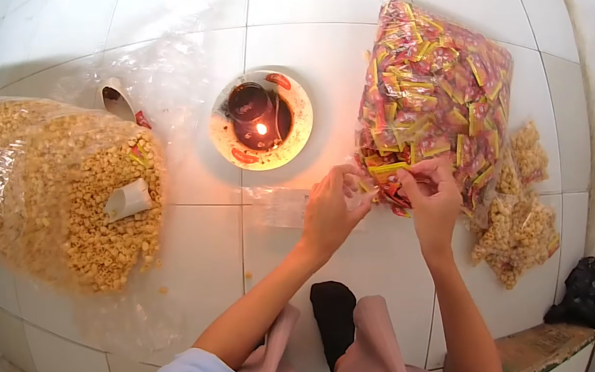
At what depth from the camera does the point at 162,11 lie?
62.2 cm

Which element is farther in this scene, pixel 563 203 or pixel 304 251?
pixel 563 203

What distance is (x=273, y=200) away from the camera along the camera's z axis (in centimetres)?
55.7

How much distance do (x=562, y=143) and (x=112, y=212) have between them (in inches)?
43.72

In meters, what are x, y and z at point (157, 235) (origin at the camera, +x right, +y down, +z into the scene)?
(-0.277, 0.098, 0.548)

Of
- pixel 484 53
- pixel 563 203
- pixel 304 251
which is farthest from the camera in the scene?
pixel 563 203

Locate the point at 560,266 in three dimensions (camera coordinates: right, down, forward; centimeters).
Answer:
(69.3, 21.8, 55.0)

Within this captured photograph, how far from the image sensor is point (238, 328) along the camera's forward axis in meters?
0.309

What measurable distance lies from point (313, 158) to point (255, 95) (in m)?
0.176

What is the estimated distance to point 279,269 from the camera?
380 millimetres

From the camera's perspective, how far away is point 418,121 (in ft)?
1.647

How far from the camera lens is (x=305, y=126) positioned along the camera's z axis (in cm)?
56.6

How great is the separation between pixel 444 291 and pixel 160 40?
2.238ft

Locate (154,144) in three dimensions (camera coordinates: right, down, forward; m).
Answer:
(-0.291, -0.083, 0.562)

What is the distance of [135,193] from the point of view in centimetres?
52.0

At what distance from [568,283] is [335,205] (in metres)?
0.768

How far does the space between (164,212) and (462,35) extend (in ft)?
2.226

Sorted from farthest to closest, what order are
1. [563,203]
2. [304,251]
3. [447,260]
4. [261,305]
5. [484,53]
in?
1. [563,203]
2. [484,53]
3. [304,251]
4. [261,305]
5. [447,260]

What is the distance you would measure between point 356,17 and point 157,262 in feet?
2.194

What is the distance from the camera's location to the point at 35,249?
18.28 inches

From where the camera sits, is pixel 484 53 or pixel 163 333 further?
pixel 163 333

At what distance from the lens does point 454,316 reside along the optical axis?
0.301m

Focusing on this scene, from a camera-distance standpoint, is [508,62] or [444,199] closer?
[444,199]
